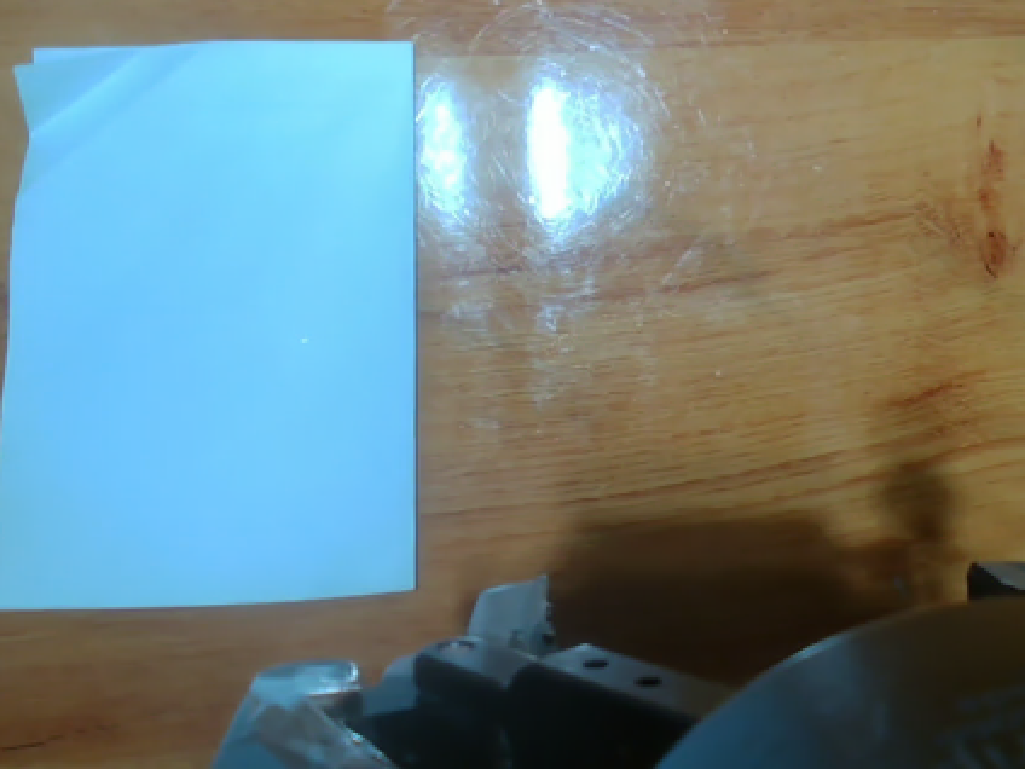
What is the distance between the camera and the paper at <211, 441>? Approx. 42.2 centimeters.
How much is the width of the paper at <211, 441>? Approx. 15.5 centimeters.
